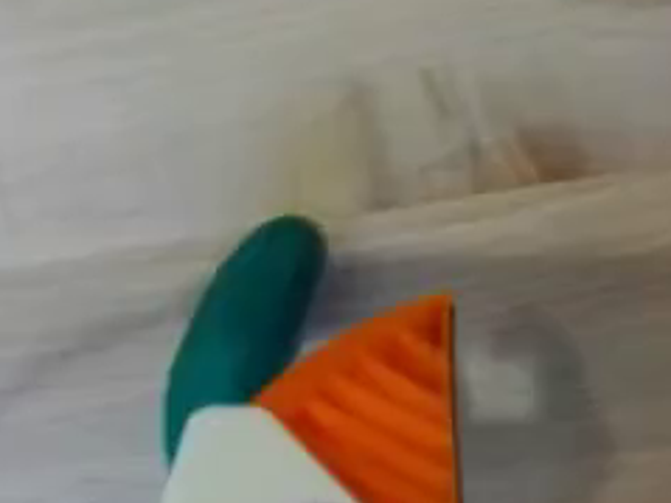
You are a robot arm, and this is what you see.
Could you estimate how far the spot at pixel (506, 231) is from the camera, in mm?
roughly 334 mm

What distance separates the spot at pixel (425, 46) from the dark green toy vegetable at (245, 327), in mm?
roughly 114 mm

What's the distance to the dark green toy vegetable at (245, 327) from the camera position, in mm?
roughly 308 mm

In three-dimensional space, how far apart are the spot at pixel (343, 240) and the spot at pixel (506, 231), in mm?
roughly 54 mm

Find the distance between the spot at pixel (245, 273) and the spot at pixel (515, 251). Measure in mm.
roughly 89 mm

What distance is the spot at pixel (425, 46) from the camera at, in mm?
roughly 345 mm

